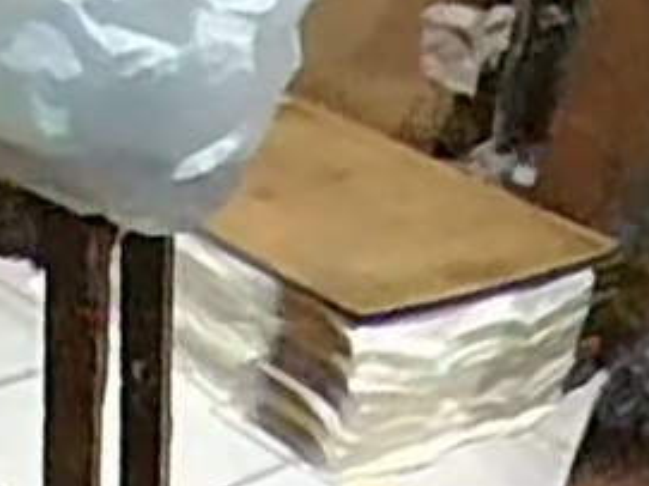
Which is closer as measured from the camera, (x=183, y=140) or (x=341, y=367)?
(x=183, y=140)

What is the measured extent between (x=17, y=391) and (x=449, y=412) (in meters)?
0.643

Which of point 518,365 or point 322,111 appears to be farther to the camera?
point 322,111

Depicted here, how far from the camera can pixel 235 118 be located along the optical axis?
1372mm

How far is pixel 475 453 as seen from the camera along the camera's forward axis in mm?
2703

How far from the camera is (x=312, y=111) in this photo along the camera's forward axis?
2894 mm

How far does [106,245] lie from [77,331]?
13.3cm

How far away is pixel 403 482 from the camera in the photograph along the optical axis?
2618 mm

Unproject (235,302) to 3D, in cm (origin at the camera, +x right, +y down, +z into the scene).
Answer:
(-13.4, 9.1, 260.0)

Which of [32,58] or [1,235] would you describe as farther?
[1,235]

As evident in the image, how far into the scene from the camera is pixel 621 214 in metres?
2.796

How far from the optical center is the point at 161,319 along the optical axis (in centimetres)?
172.4

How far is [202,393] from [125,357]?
77.1 centimetres

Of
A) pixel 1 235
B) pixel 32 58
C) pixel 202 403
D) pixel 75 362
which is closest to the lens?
pixel 32 58

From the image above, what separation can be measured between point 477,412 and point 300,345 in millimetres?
350

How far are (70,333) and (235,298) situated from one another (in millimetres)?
1077

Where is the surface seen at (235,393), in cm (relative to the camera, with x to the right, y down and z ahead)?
(-13.2, 22.5, 256.6)

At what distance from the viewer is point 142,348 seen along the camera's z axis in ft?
5.618

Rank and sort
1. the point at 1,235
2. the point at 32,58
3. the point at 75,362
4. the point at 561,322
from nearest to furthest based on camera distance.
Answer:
the point at 32,58 → the point at 1,235 → the point at 75,362 → the point at 561,322

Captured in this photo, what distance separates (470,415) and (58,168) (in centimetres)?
142.6

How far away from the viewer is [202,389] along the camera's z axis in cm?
246.6

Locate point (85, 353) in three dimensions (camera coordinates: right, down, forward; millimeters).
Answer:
(-220, 101, 1570)

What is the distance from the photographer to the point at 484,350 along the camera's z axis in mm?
2608
